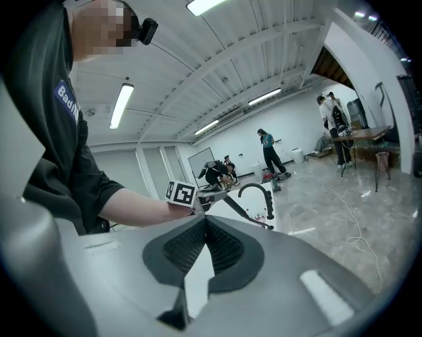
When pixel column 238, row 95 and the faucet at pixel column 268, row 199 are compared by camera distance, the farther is pixel column 238, row 95.
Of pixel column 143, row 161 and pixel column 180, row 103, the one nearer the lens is pixel column 180, row 103.
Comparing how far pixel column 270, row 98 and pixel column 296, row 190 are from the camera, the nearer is pixel column 296, row 190.
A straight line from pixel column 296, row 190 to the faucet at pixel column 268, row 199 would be 1.8 m long.
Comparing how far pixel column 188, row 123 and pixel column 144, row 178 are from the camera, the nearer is pixel column 144, row 178.
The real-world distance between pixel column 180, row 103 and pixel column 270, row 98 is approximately 3.8 m.
